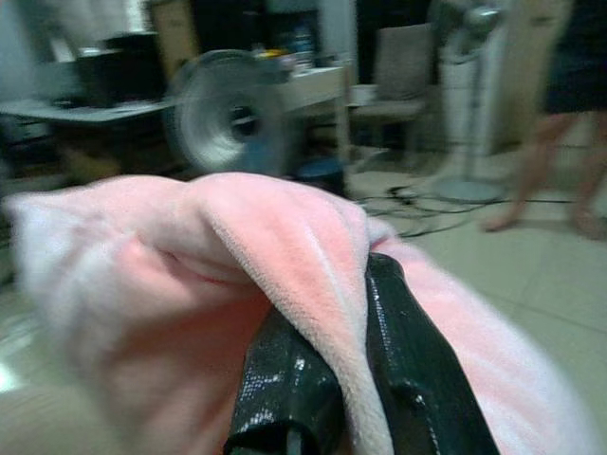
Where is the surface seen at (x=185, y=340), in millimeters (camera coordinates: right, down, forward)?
(-34, 32, 109)

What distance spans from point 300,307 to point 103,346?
8.5 centimetres

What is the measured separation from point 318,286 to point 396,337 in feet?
0.05

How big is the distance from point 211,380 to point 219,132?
106.2 cm

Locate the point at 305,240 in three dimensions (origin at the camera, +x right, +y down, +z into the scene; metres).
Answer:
(0.000, 0.002, 0.072)

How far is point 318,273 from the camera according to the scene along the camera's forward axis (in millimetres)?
66

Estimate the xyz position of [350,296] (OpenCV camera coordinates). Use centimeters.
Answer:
(0.7, 1.2, 6.6)

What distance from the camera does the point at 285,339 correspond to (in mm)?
61

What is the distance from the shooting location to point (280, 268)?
0.07 metres

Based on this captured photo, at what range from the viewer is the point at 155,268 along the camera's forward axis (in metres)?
0.11

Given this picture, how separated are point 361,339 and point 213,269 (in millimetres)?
47

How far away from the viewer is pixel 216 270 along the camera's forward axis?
95 millimetres

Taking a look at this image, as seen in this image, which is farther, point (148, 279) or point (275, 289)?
point (148, 279)

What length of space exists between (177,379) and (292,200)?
0.07 m

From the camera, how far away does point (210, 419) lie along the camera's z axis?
0.11m

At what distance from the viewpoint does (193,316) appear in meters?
0.10

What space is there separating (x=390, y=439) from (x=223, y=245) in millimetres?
48

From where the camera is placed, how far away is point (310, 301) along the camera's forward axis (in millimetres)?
62

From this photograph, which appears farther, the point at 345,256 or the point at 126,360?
the point at 126,360

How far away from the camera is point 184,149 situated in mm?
1053

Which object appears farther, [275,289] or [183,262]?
[183,262]
